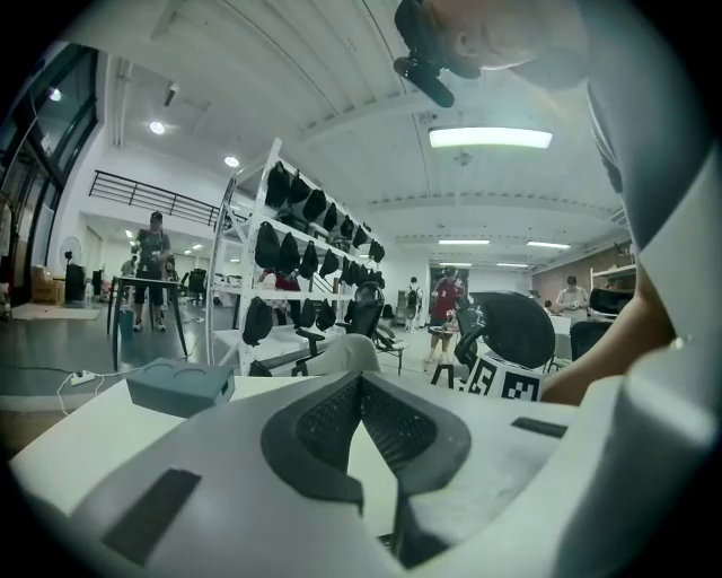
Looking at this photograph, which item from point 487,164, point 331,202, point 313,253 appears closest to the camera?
point 313,253

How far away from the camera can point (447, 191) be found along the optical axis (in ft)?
8.400

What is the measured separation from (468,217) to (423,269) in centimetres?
210.5

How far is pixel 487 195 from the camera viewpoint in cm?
238.9

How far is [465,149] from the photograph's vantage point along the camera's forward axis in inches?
62.06

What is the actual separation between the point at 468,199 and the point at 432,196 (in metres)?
0.660

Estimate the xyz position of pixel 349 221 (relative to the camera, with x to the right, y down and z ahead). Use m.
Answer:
(-0.107, -0.662, 1.630)

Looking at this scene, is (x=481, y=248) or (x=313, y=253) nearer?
(x=313, y=253)

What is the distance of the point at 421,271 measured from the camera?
509.7 centimetres

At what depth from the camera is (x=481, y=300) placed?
38.9 centimetres

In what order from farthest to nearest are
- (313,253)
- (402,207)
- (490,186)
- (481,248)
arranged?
1. (481,248)
2. (402,207)
3. (490,186)
4. (313,253)

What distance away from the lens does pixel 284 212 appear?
1.212 meters

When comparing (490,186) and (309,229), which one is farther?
(490,186)

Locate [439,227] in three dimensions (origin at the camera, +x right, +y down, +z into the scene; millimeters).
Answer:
(2058, -1575, 4046)

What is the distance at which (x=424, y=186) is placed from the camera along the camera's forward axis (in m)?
2.545

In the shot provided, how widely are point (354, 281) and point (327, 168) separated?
1790 mm

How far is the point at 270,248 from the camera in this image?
2.736ft

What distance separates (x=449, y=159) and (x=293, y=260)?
2.398 metres

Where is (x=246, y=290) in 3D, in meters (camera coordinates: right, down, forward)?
(-0.600, 0.013, 0.806)

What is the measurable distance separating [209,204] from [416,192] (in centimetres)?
678.7

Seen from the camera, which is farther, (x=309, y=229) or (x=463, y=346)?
(x=309, y=229)

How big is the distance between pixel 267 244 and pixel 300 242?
1.267 ft

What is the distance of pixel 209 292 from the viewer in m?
1.045
